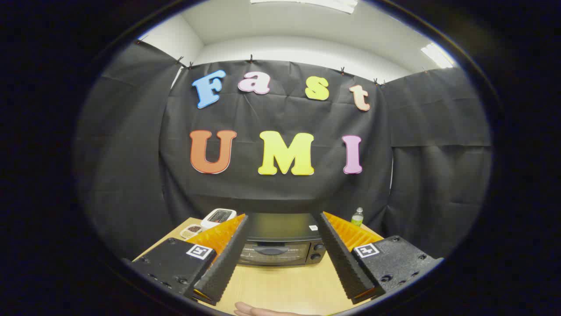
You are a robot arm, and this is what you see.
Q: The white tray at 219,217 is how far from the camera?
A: 536 mm
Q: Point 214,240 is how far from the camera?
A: 85 mm
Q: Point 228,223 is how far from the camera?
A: 118 mm
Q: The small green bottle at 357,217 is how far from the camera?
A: 559 mm
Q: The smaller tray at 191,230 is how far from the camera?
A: 539 mm
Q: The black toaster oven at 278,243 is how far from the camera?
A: 352 mm
